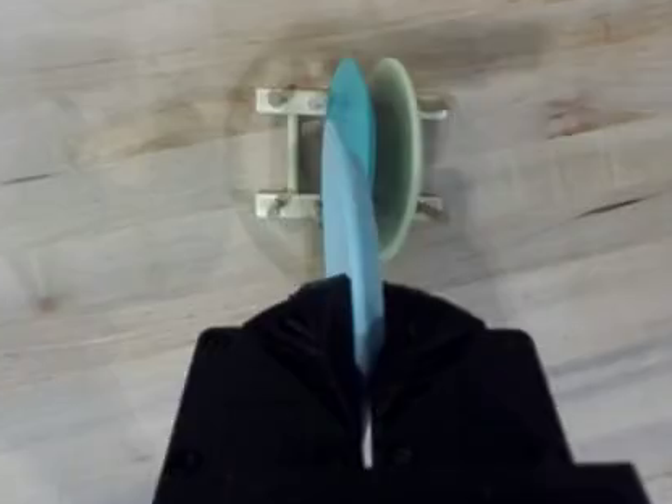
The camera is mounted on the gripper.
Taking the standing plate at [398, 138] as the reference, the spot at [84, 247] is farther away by 9.8 cm.
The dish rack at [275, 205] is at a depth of 39.6 cm.
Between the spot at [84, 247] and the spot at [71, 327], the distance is 5.7 cm.
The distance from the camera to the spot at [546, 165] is 41.8 cm.
